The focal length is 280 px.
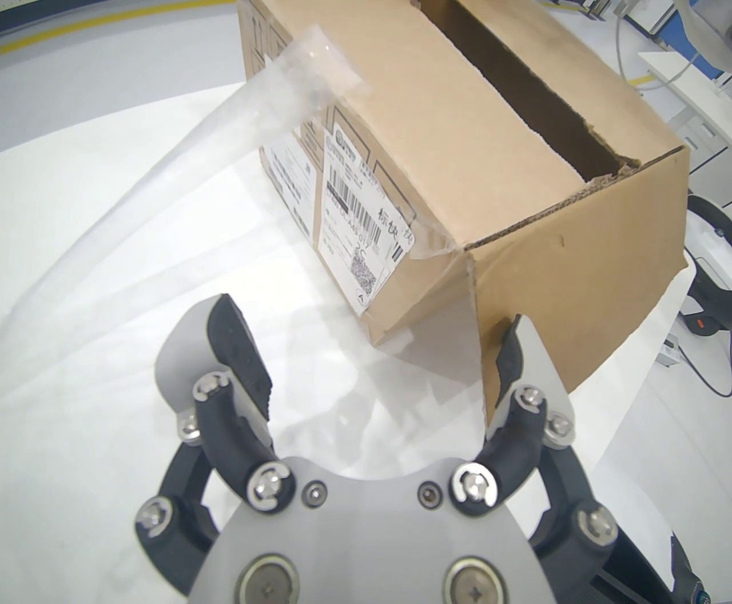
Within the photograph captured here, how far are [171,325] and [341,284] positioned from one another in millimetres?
149

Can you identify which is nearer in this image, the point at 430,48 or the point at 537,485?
the point at 430,48

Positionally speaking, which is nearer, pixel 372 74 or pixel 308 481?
pixel 308 481

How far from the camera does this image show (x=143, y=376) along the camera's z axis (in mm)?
205

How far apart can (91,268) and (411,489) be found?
1.001 ft

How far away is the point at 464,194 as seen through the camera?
0.407ft

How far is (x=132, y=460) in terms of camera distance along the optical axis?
7.28 inches

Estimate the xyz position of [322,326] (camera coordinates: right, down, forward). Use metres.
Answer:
(-0.047, 0.023, 0.262)

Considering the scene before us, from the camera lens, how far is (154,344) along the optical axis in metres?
0.21

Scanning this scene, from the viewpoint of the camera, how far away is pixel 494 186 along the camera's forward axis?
0.13m

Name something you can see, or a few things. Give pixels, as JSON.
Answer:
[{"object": "clear tape strip", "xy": [170, 170]}]

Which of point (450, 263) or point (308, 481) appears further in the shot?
point (450, 263)

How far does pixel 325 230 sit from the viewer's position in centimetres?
23.5

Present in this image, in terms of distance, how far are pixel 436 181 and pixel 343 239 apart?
10.1 cm

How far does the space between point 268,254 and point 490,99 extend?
8.66 inches

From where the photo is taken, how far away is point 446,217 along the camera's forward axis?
4.68 inches

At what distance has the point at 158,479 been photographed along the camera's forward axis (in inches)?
7.29

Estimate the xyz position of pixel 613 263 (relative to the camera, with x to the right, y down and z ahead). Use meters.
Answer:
(0.134, -0.021, 0.146)
